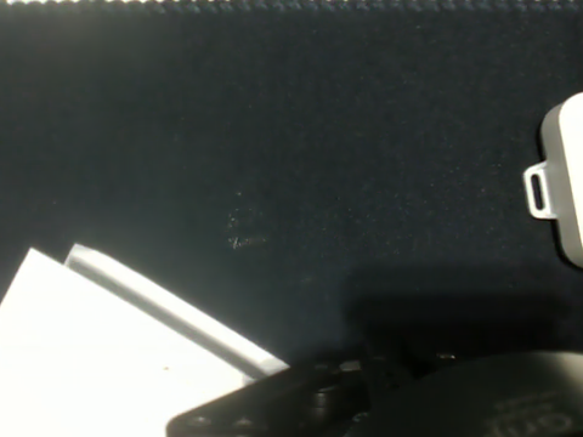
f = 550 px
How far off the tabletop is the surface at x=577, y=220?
2.3 centimeters
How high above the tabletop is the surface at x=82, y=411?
2.6 centimeters
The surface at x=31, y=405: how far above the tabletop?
2.6 centimeters
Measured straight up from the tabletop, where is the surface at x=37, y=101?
0.0 centimeters
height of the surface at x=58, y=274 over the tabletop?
3.6 centimeters
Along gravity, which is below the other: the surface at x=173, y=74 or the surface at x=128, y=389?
the surface at x=173, y=74
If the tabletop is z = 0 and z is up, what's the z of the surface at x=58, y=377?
2.7 centimeters
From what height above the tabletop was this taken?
24.6 centimeters
